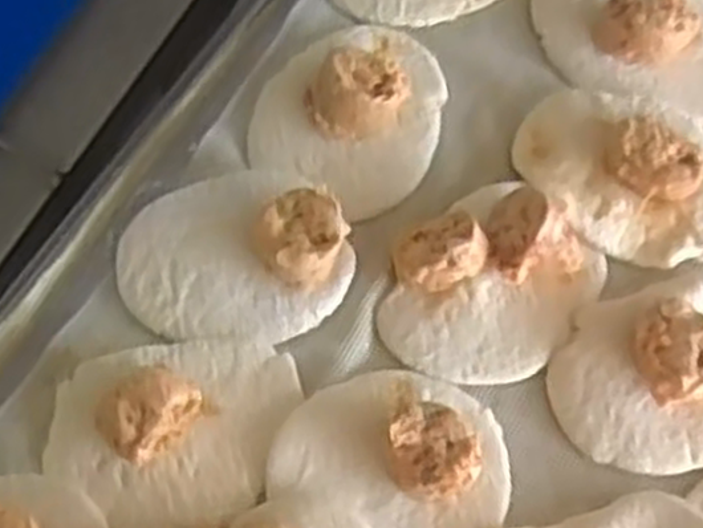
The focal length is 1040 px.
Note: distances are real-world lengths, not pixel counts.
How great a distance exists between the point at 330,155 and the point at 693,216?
167 millimetres

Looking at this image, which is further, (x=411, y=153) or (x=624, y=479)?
(x=411, y=153)

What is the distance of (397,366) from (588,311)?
87 mm

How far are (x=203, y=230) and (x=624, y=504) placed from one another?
213 mm

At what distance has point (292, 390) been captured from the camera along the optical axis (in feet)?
1.488

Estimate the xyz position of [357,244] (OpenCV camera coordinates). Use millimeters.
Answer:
(2, -9, 488)

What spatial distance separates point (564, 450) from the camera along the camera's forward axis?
0.459 metres

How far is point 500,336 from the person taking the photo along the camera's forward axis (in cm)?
47.1

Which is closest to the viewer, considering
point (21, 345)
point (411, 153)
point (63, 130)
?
point (21, 345)

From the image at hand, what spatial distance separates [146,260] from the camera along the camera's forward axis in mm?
467

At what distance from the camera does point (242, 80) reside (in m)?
0.512

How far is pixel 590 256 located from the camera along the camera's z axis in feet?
1.617

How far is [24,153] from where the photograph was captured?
586 mm

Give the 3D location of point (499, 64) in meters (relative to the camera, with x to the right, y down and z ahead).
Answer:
(0.071, -0.099, 0.532)

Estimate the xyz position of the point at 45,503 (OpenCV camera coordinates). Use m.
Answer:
(-0.127, 0.100, 0.420)

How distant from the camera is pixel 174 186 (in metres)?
0.487

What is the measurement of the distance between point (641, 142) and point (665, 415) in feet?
0.402

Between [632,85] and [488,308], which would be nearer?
[488,308]

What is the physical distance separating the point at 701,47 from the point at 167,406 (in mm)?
318

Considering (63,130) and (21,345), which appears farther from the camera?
(63,130)

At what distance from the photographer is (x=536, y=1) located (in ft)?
1.802

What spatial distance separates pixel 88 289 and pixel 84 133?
0.163 meters

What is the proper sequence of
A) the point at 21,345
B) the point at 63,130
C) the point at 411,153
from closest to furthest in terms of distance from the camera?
the point at 21,345, the point at 411,153, the point at 63,130
